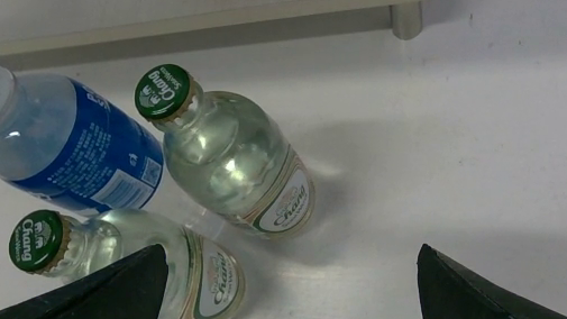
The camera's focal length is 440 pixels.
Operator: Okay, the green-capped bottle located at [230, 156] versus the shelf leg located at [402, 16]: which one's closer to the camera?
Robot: the green-capped bottle
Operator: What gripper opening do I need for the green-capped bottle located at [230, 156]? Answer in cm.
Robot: 5.8 cm
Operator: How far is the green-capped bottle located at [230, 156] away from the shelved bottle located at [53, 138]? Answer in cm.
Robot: 8.1 cm
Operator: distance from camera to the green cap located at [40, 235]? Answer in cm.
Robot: 18.3 cm
